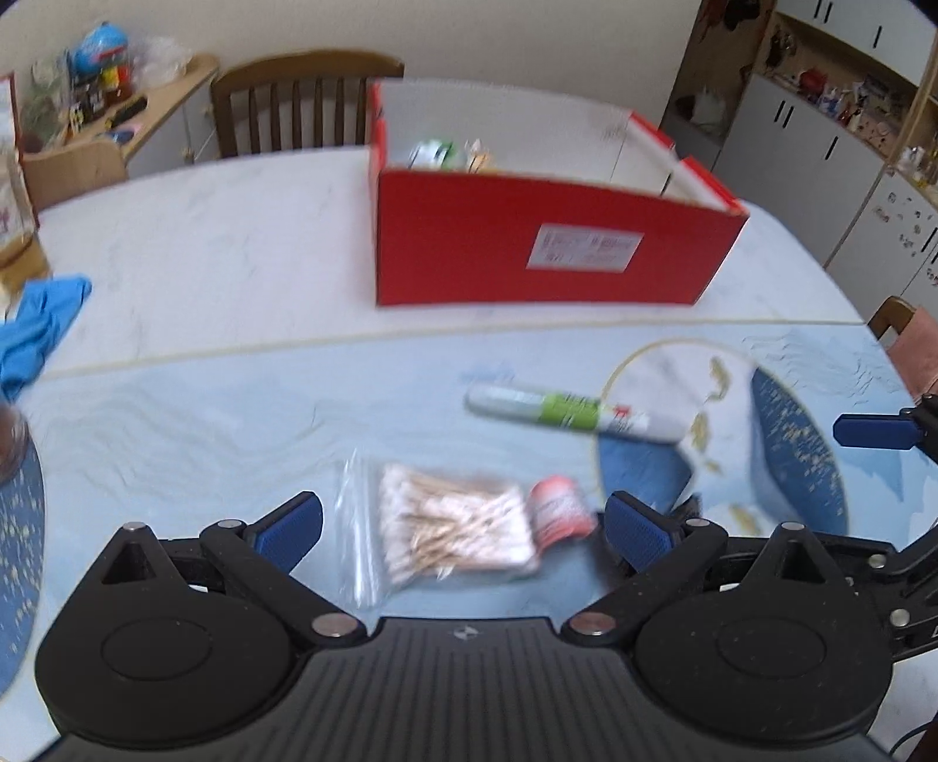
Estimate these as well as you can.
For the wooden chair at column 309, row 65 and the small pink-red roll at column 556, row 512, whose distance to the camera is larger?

The wooden chair.

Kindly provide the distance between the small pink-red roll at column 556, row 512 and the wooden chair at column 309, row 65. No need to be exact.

106 cm.

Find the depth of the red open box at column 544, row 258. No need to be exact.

29 cm.

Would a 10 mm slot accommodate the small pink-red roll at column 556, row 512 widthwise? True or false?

False.

